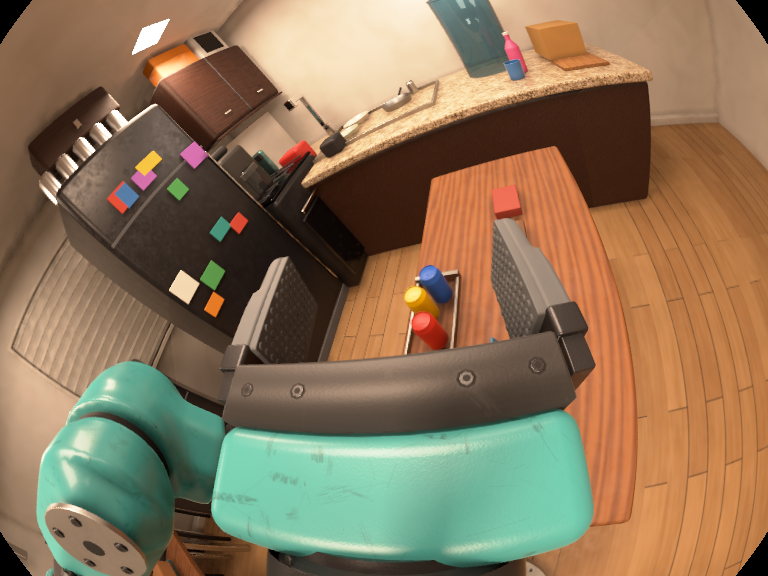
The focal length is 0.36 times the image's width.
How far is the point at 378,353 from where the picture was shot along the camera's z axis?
1.794 metres

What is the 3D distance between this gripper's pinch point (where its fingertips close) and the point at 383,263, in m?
2.183

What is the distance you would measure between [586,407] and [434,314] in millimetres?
450

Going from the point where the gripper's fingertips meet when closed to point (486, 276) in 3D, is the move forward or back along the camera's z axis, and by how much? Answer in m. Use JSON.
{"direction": "forward", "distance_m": 0.607}

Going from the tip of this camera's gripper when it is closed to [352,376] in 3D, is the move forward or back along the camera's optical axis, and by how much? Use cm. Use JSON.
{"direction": "back", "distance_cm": 6.4}

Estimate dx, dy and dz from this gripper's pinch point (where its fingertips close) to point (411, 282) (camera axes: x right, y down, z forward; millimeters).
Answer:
(197, -31, 1872)

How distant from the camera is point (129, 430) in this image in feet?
0.276

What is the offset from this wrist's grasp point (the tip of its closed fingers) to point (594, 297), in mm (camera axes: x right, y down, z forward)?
(499, 33, 391)

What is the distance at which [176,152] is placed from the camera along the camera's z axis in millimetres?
1150

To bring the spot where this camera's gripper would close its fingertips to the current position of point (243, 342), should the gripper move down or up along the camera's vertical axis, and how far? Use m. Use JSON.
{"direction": "down", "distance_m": 0.030}

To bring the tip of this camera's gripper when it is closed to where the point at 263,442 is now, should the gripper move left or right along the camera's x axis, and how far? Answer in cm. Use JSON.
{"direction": "left", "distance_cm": 3.6}

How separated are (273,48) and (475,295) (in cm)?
284.3

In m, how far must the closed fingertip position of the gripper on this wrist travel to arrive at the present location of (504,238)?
0.054

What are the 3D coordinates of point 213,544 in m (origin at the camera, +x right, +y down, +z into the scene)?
(-1.216, 1.830, 1.054)

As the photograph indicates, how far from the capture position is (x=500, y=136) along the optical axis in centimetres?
126.9

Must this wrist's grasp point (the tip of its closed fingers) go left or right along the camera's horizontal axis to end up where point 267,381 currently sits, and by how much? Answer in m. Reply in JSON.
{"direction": "left", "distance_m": 0.038}

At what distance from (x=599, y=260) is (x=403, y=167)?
1328 millimetres

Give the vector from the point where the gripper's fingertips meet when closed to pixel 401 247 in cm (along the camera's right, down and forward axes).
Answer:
(14.1, -32.7, 213.0)

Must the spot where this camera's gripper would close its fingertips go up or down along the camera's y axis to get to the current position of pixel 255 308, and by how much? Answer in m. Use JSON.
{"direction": "down", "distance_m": 0.018}

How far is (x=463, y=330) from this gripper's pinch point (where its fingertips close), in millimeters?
602
